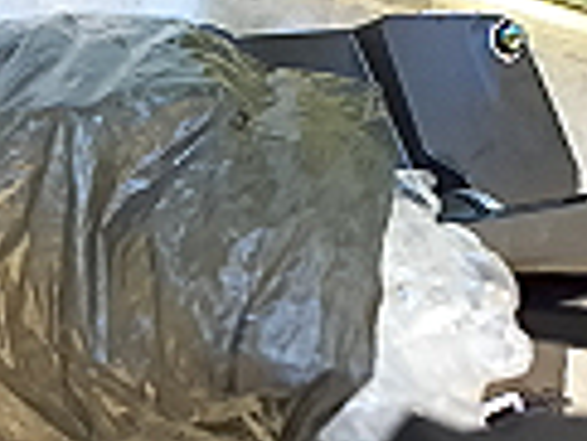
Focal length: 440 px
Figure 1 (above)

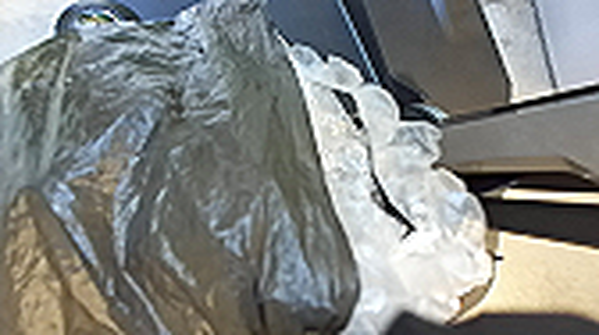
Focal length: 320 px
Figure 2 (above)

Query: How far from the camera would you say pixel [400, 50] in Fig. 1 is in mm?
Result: roughly 554 millimeters
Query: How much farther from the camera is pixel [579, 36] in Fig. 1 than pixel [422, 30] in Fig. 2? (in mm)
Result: 543 millimeters
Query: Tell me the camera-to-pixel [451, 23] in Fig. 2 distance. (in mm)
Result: roughly 528 millimeters
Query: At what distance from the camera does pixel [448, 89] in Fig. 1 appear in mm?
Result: roughly 560 millimeters
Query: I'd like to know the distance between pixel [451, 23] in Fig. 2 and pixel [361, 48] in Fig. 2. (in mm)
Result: roughly 165 millimeters
